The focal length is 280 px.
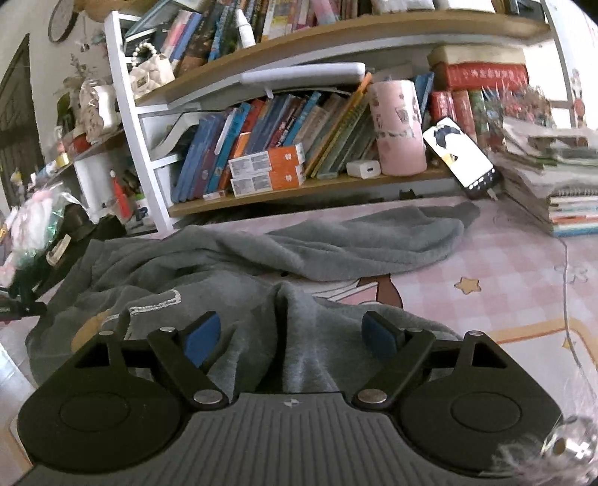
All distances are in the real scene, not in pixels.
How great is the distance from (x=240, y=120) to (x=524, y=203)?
554 mm

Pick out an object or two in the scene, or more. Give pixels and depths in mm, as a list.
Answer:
- pink cup (398, 127): 398 mm
- sleeve (374, 239): 276 mm
- phone (464, 153): 390 mm
- bookshelf (302, 190): 520 mm
- garment (232, 262): 301 mm

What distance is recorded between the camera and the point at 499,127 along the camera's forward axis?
36.3 centimetres

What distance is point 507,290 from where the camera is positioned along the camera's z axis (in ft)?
0.602

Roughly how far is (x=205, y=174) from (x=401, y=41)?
53.5 centimetres

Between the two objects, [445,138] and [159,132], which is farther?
[159,132]

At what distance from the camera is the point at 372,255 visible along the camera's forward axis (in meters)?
0.261

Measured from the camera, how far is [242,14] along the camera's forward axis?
1.364 ft

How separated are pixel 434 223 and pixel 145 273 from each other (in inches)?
12.99

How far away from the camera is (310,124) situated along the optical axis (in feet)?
1.697

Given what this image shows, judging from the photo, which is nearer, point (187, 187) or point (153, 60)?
point (153, 60)

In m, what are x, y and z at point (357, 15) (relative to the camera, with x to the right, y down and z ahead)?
(0.134, -0.456, 0.391)

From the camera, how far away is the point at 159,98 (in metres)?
0.534

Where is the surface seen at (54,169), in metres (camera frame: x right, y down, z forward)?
(-0.906, -0.306, 0.763)

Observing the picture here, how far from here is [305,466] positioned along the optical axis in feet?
0.121

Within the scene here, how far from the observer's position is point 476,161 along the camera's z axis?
37.4cm

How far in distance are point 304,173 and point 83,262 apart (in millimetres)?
437

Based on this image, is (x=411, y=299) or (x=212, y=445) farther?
(x=411, y=299)
